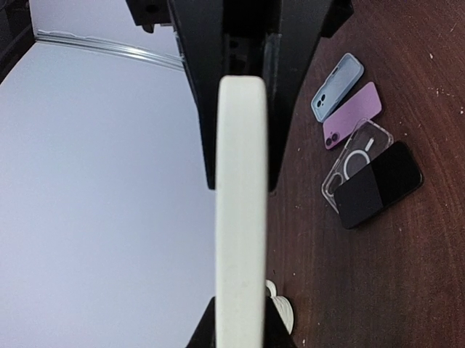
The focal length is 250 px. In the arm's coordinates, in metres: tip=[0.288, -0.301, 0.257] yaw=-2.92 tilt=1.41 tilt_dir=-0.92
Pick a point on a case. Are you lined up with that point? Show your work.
Case: pixel (367, 143)
Where the gripper would land, going straight down: (462, 290)
Error right in the image ≈ -0.043 m
Error up in the image ≈ 0.253 m
Image right, in the arm's axes = (cos(yaw), sin(yaw)) = (cos(-2.92), sin(-2.92)) = (-0.976, -0.220)
Image up, in the arm's axes = (-sin(yaw), cos(yaw)) = (0.220, -0.976)
Move = error right × image right + error up × image up = -0.043 × (-0.976, -0.220) + 0.253 × (0.220, -0.976) = (0.098, -0.237) m
Target = tip + move = (0.288, -0.301) + (0.098, -0.237) = (0.386, -0.538) m
Distance to move = √(0.098² + (-0.237)²) = 0.256 m
Lined up (within 0.02 m)? 0.256 ≥ 0.02, so no
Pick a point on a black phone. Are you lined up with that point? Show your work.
Black phone: pixel (393, 175)
Where the gripper would land, going straight down: (462, 290)
Error right in the image ≈ -0.026 m
Error up in the image ≈ 0.169 m
Image right, in the arm's axes = (cos(yaw), sin(yaw)) = (cos(-2.92), sin(-2.92)) = (-0.976, -0.220)
Image up, in the arm's axes = (-sin(yaw), cos(yaw)) = (0.220, -0.976)
Move = error right × image right + error up × image up = -0.026 × (-0.976, -0.220) + 0.169 × (0.220, -0.976) = (0.063, -0.159) m
Target = tip + move = (0.288, -0.301) + (0.063, -0.159) = (0.351, -0.460) m
Distance to move = √(0.063² + (-0.159)²) = 0.171 m
Lined up (within 0.02 m)? 0.171 ≥ 0.02, so no
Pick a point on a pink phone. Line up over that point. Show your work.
Pink phone: pixel (364, 105)
Where the gripper would land, going straight down: (462, 290)
Error right in the image ≈ -0.010 m
Error up in the image ≈ 0.314 m
Image right, in the arm's axes = (cos(yaw), sin(yaw)) = (cos(-2.92), sin(-2.92)) = (-0.976, -0.220)
Image up, in the arm's axes = (-sin(yaw), cos(yaw)) = (0.220, -0.976)
Move = error right × image right + error up × image up = -0.010 × (-0.976, -0.220) + 0.314 × (0.220, -0.976) = (0.079, -0.304) m
Target = tip + move = (0.288, -0.301) + (0.079, -0.304) = (0.367, -0.605) m
Distance to move = √(0.079² + (-0.304)²) = 0.314 m
Lined up to begin with (within 0.02 m)? 0.314 ≥ 0.02, so no
